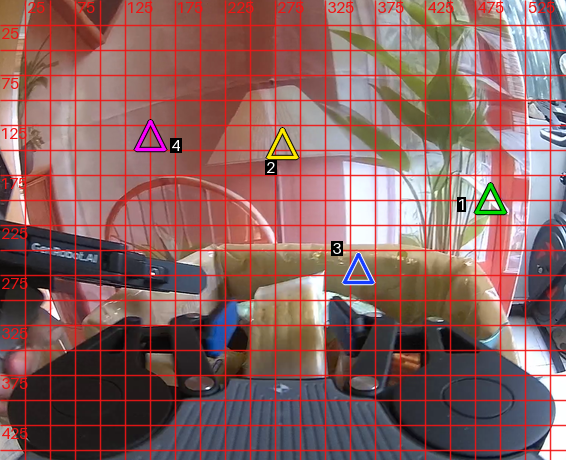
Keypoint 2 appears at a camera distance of 43.0cm.
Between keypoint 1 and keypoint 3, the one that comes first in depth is keypoint 3.
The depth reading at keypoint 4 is 45.2cm.
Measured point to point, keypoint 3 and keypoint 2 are 24.7cm apart.
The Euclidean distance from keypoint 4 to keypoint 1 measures 62.4cm.
